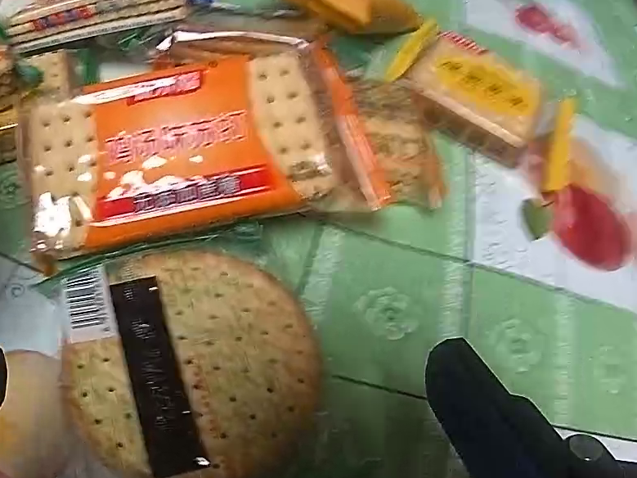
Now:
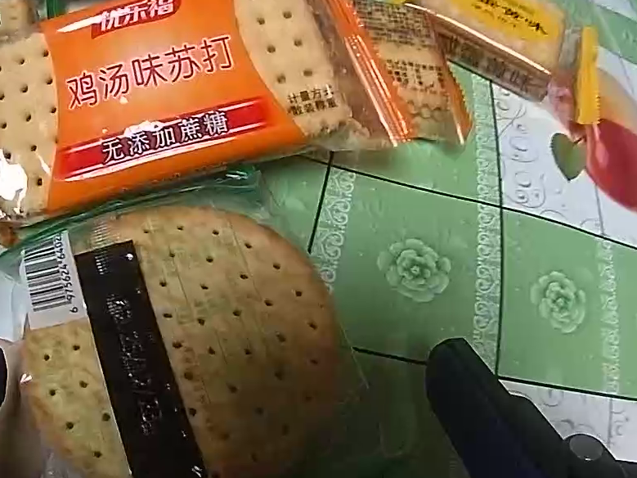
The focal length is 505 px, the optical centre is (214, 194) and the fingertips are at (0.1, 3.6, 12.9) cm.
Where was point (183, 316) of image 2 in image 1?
[195, 339]
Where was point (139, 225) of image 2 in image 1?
[161, 264]
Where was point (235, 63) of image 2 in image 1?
[247, 135]
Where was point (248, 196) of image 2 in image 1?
[253, 246]
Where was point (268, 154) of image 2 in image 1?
[270, 212]
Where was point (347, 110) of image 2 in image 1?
[337, 178]
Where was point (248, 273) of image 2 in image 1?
[249, 308]
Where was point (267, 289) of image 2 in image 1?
[264, 321]
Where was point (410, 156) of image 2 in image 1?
[390, 217]
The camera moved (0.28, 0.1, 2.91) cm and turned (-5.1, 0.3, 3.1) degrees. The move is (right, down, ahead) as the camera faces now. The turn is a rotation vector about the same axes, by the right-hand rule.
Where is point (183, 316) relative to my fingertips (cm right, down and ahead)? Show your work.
Match in image 1: (195, 339)
Lens distortion: too large to triangulate
Estimated depth ≈ 11.1 cm
Right of the camera = (x − centre x) × depth ÷ focal length = (183 − 214) × 11.1 ÷ 505 = -0.7 cm
Down from the camera = (y − centre y) × depth ÷ focal length = (316 − 194) × 11.1 ÷ 505 = 2.7 cm
Offset = (right, down, depth) − fingertips = (-0.7, 2.7, 11.1) − (0.1, 3.6, 12.9) = (-0.8, -0.9, -1.8) cm
Between the fingers? maybe
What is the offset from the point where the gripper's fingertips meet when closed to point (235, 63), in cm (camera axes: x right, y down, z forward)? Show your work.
Match in image 1: (247, 135)
Lens distortion: too large to triangulate
Estimated depth ≈ 13.2 cm
Right of the camera = (x − centre x) × depth ÷ focal length = (235 − 214) × 13.2 ÷ 505 = 0.5 cm
Down from the camera = (y − centre y) × depth ÷ focal length = (63 − 194) × 13.2 ÷ 505 = -3.4 cm
Offset = (right, down, depth) − fingertips = (0.5, -3.4, 13.2) − (0.1, 3.6, 12.9) = (0.4, -7.0, 0.3) cm
Between the fingers? no
